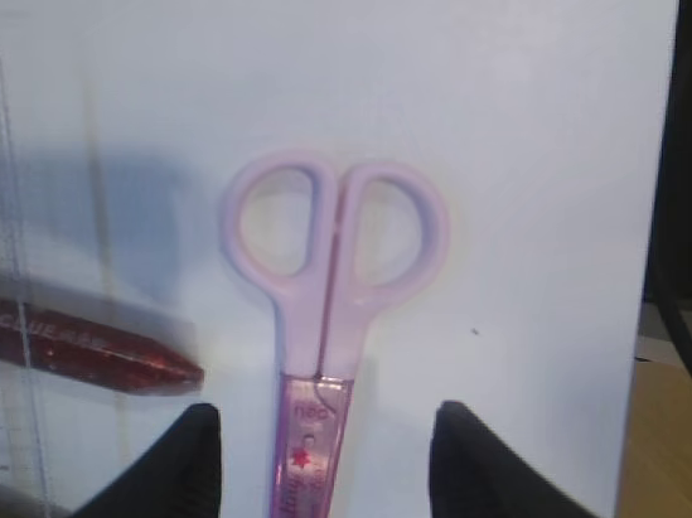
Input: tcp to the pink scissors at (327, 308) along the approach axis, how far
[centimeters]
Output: 3.7 cm
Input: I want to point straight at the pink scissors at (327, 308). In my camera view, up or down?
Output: up
